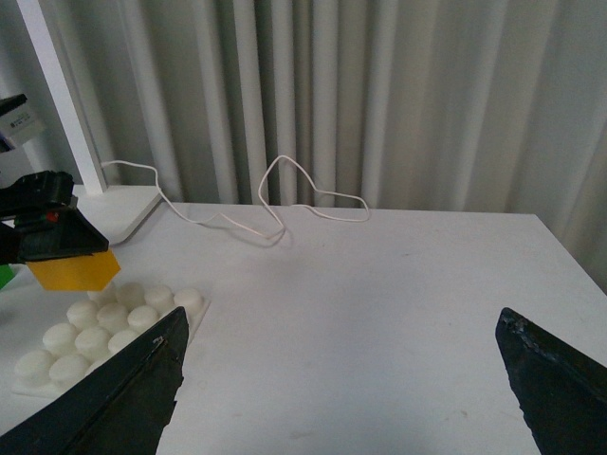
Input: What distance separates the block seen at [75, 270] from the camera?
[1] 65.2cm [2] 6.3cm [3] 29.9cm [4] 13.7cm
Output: [3]
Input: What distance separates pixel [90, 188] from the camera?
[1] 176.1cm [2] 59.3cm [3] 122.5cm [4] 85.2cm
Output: [2]
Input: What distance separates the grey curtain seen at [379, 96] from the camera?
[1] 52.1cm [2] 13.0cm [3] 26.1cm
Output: [1]
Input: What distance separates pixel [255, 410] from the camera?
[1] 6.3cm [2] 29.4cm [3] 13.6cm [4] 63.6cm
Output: [2]
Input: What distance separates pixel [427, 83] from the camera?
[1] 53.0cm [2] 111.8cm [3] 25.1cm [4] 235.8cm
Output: [1]
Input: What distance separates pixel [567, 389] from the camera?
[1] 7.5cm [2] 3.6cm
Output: [1]
